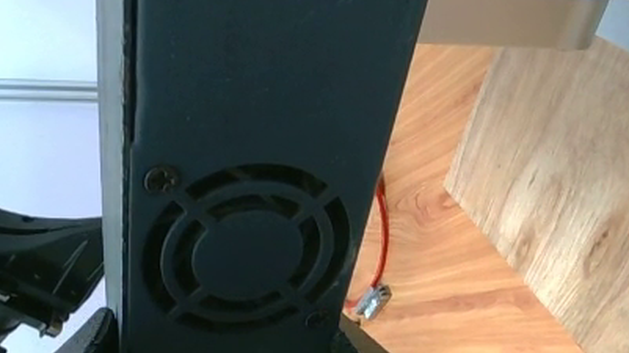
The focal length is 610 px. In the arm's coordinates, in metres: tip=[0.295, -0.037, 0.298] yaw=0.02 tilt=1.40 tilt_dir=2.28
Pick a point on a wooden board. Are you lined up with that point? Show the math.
Wooden board: at (595, 168)
Where the gripper would land if lowered straight down: right of the image
Offset right in the image ≈ -0.161 m
Offset up in the image ≈ 0.057 m
Image right, in the arm's axes = (cos(yaw), sin(yaw)) = (cos(0.02), sin(0.02)) = (1.000, 0.020)
Image up, in the arm's axes = (-sin(yaw), cos(yaw)) = (-0.020, 1.000)
Move = offset right · image right + offset up · image up = -0.161 · (1.000, 0.020) + 0.057 · (-0.020, 1.000) = (-0.162, 0.054) m
New position = tip + move = (0.295, -0.037) + (-0.162, 0.054) = (0.133, 0.017) m
Length of the move = √((-0.162)² + 0.054²) = 0.171 m
Lined up (within 0.02 m)? 0.171 ≥ 0.02, so no
